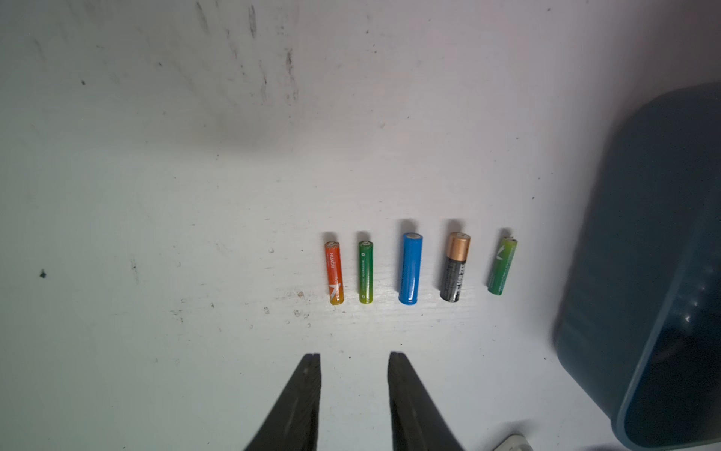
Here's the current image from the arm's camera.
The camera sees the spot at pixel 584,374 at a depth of 19.4 cm.
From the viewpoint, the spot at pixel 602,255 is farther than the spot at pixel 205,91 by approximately 4.0 cm.
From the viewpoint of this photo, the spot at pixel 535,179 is 18.3 cm away.
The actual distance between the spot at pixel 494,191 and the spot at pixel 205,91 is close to 19.5 cm.
